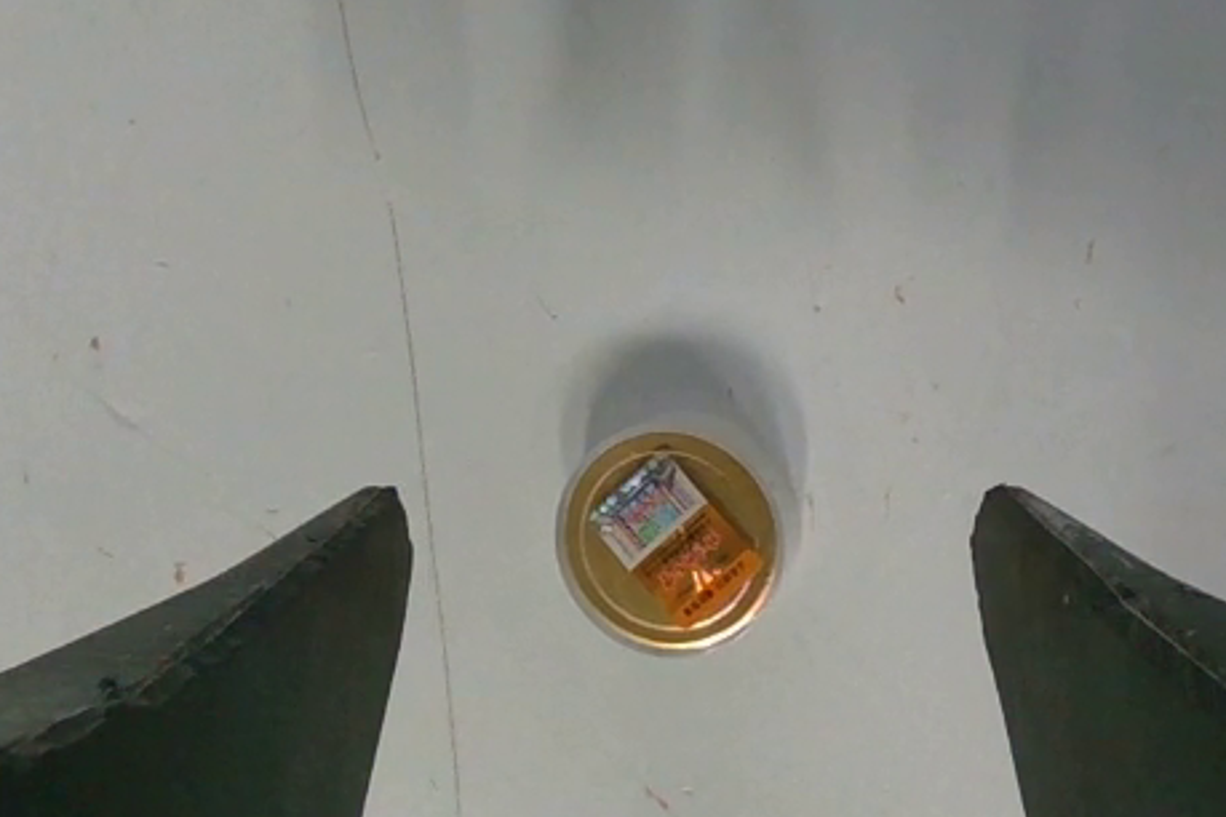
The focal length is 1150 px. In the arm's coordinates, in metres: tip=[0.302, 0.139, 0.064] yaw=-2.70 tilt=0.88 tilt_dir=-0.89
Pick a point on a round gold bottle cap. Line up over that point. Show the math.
Round gold bottle cap: at (671, 540)
Spot straight below the gripper: (759, 476)
Error right in the picture ≈ -0.015 m
Error up in the picture ≈ -0.010 m
Picture right, in the arm's axes = (cos(yaw), sin(yaw)) = (cos(-2.70), sin(-2.70)) = (-0.904, -0.427)
Picture up, in the arm's axes = (-sin(yaw), cos(yaw)) = (0.427, -0.904)
Move = error right × picture right + error up × picture up = -0.015 × (-0.904, -0.427) + (-0.010) × (0.427, -0.904) = (0.009, 0.015) m
Goal = tip + move = (0.302, 0.139) + (0.009, 0.015) = (0.311, 0.154) m
Length of the move = √(0.009² + 0.015²) = 0.017 m
Lined up before moving (within 0.02 m)? 0.017 < 0.02, so yes
